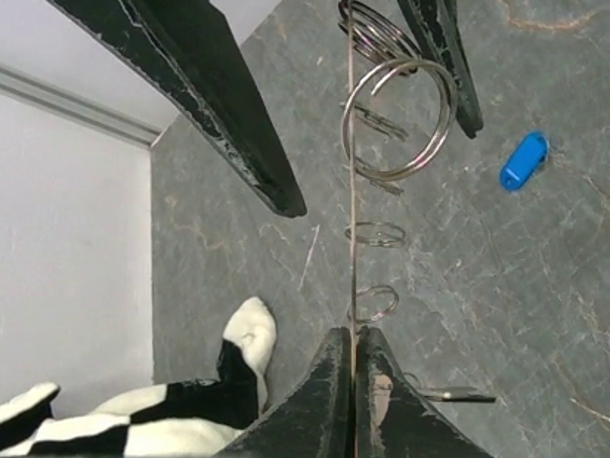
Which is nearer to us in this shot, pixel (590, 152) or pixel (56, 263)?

pixel (590, 152)

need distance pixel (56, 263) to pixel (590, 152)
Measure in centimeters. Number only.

67.9

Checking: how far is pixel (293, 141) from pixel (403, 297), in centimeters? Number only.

26.6

